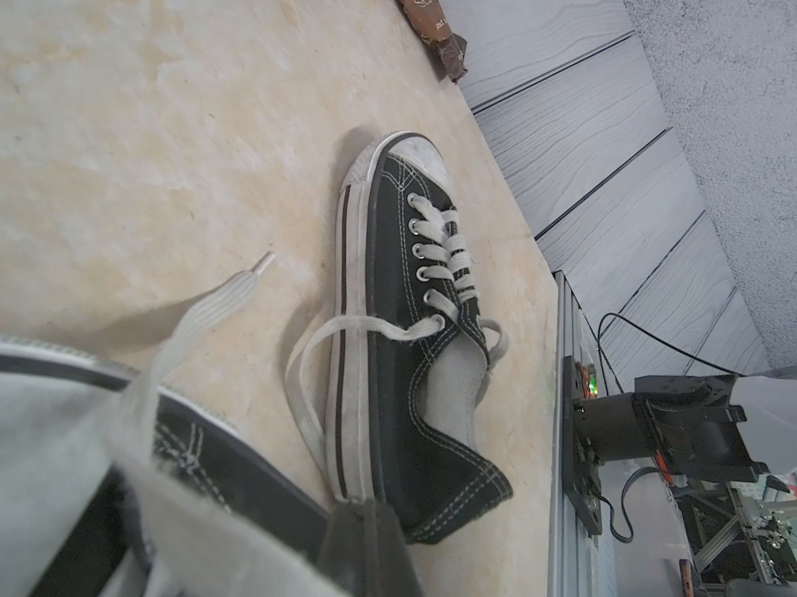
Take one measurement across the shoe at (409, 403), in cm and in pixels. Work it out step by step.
Physical size ≈ 16.3 cm
Endpoints: (338, 204), (455, 529)
Apparent size = sqrt((455 - 338)^2 + (529 - 204)^2) = 345 px
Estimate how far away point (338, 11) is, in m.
0.343
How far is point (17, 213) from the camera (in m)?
0.121
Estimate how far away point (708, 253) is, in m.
0.600
